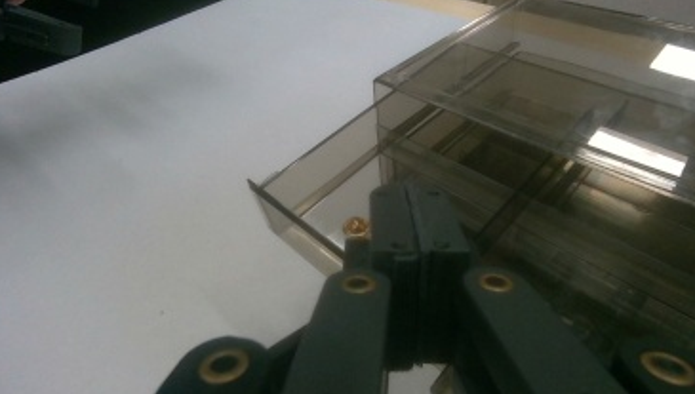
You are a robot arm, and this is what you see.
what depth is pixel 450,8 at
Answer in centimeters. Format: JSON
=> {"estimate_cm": 53.9}
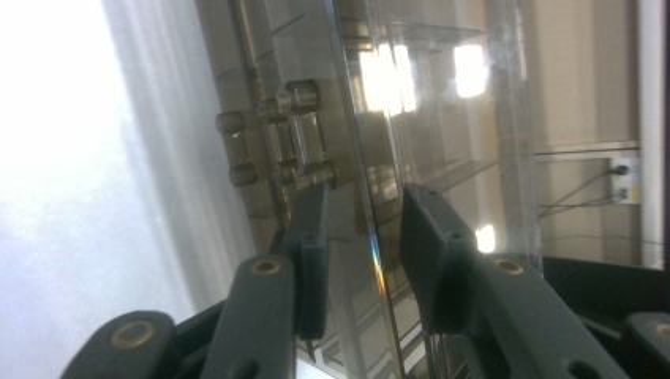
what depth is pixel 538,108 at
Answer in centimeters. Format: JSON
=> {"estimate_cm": 133.6}
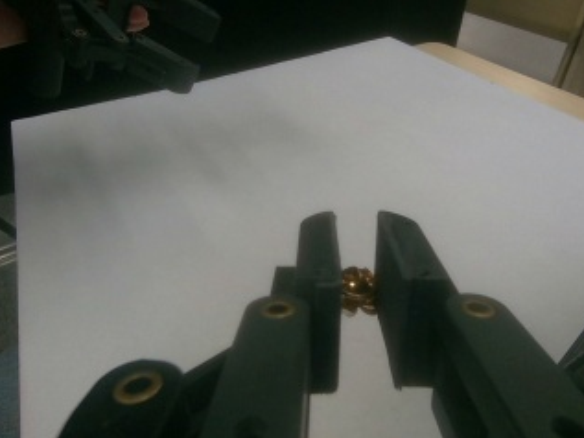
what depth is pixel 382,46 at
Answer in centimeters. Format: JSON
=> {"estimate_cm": 56.3}
